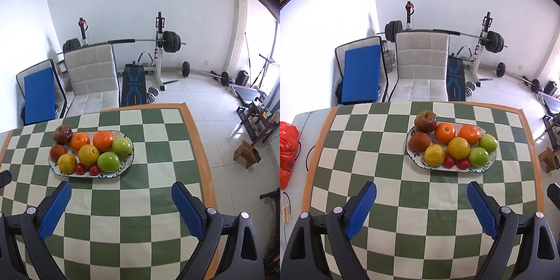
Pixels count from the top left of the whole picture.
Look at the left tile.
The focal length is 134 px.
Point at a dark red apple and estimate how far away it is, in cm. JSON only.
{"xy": [62, 134], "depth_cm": 38.5}
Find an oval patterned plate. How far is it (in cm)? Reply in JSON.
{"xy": [127, 164], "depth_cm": 37.2}
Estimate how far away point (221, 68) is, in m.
1.765
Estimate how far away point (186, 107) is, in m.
0.497
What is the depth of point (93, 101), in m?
1.041
